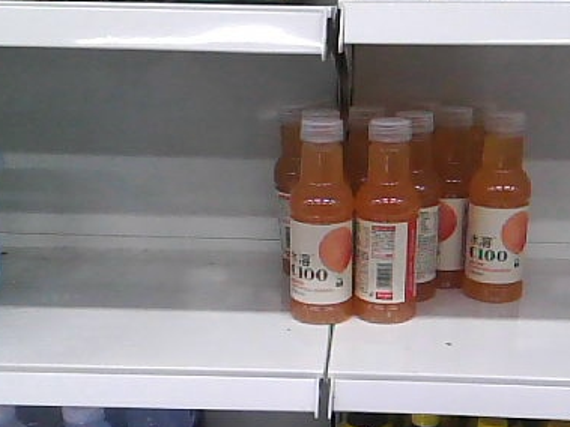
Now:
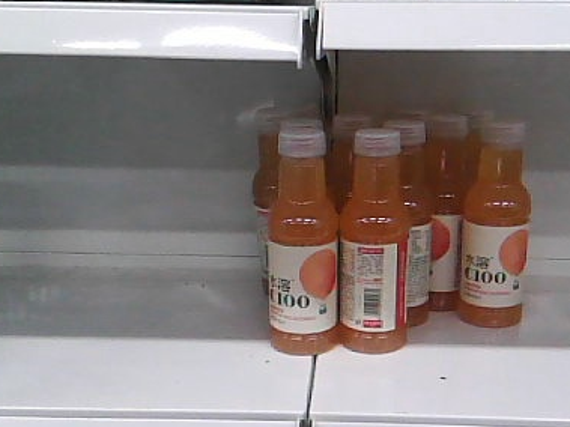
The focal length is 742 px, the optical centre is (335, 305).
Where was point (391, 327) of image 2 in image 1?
[401, 299]
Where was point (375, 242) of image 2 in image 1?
[387, 221]
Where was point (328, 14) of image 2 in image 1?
[348, 13]
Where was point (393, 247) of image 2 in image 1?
[404, 225]
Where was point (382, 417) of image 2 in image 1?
[394, 376]
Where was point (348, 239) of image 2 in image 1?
[362, 218]
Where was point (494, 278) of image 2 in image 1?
[496, 256]
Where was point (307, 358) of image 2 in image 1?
[325, 327]
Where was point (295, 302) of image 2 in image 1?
[314, 276]
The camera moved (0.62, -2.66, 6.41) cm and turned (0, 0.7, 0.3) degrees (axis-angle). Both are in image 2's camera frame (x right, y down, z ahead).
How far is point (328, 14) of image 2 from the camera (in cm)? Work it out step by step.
Same point in image 1: (348, 13)
Lens distortion: small
Without the rotation = (348, 13) rotated by (0, -0.7, -0.3) degrees = (337, 13)
Shift in x = 337 - 328 = 9 px, too small to triangulate
Depth by eye ≈ 45.4 cm
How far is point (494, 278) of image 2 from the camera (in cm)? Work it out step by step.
Same point in image 1: (496, 256)
Lens distortion: small
Without the rotation = (496, 256) rotated by (0, -0.7, -0.3) degrees = (486, 255)
Shift in y = 255 - 278 = -23 px
Pixels from centre = 255 - 305 = -50 px
Depth = (focal length * move down - pixels from centre * move ahead) / shift = (742 * (-2.66) - (-50) * 6.41) / (-23) = (-1973.72 - (-320.5)) / (-23) = -1653.22 / (-23) = 71.9 cm
